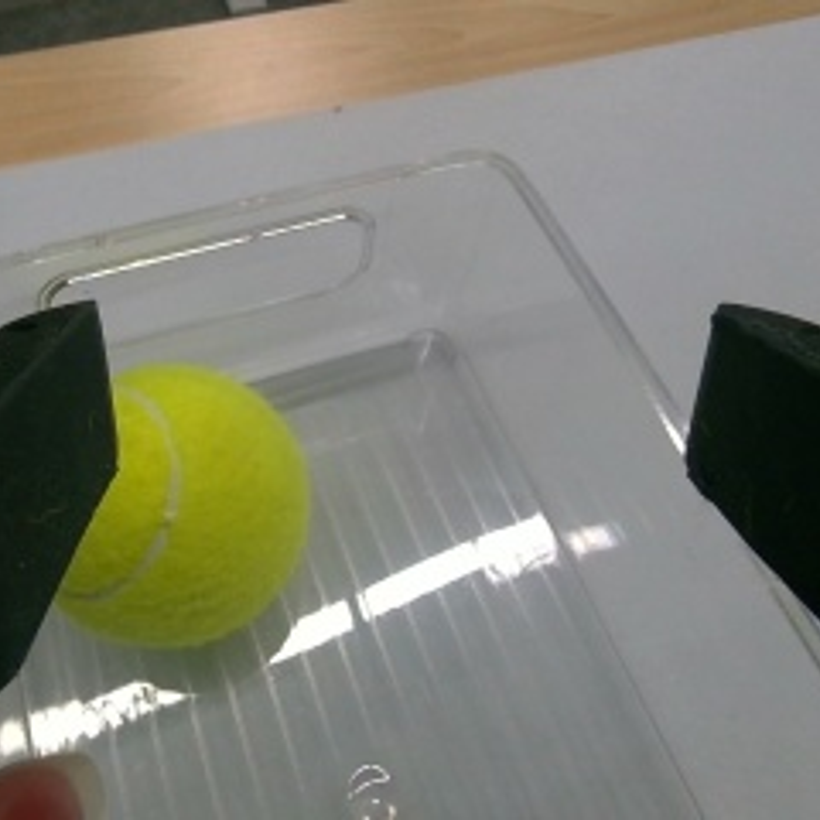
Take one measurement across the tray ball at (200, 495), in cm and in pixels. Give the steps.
True size ≈ 6.2 cm
Opposite edges: (161, 648), (231, 377)
Apparent size = √((231 − 161)² + (648 − 377)²) = 280 px
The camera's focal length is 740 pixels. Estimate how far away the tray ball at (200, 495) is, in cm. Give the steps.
Distance from the camera = focal length × true size ÷ apparent size = 740 × 6.2 ÷ 280 = 16.4 cm
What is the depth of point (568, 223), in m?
0.281
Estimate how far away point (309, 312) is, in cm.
25.3
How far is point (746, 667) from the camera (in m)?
0.195
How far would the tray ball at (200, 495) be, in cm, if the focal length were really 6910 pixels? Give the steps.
Distance from the camera = focal length × true size ÷ apparent size = 6910 × 6.2 ÷ 280 = 153.0 cm
